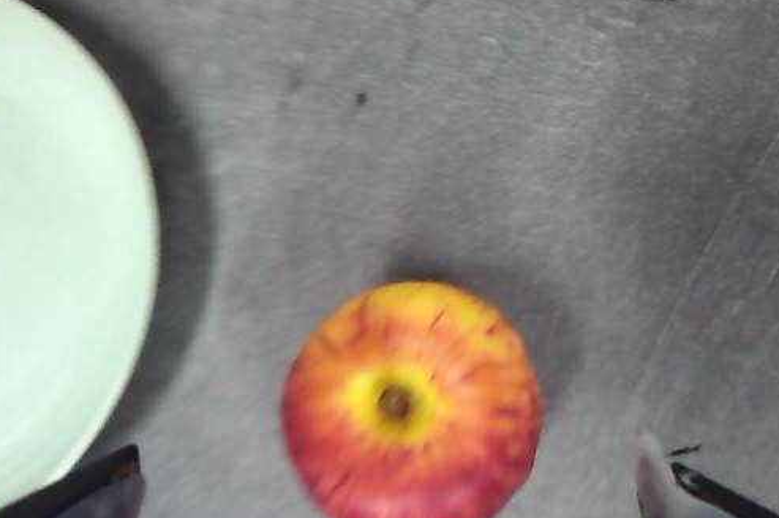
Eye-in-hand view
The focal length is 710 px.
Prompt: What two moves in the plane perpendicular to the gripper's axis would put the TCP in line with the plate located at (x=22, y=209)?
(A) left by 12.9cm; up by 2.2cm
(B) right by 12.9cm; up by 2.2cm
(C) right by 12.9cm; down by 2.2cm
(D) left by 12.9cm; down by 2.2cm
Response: A

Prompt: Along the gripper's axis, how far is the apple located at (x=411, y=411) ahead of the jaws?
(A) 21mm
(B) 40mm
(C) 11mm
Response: B

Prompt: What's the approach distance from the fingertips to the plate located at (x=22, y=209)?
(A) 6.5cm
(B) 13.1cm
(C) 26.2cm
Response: B

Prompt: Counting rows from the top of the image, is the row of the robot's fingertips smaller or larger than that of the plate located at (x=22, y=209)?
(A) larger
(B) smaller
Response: A

